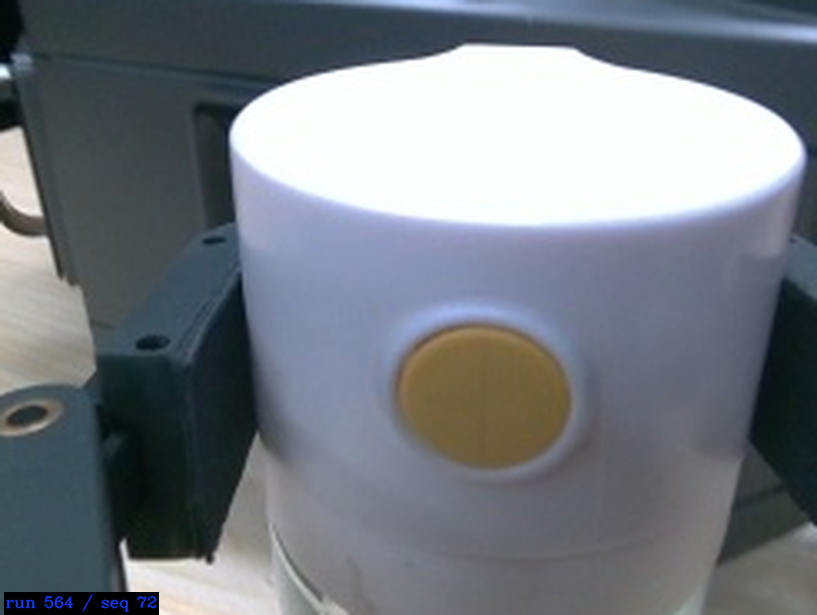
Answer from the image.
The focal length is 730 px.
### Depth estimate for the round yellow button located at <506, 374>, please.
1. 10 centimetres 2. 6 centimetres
2

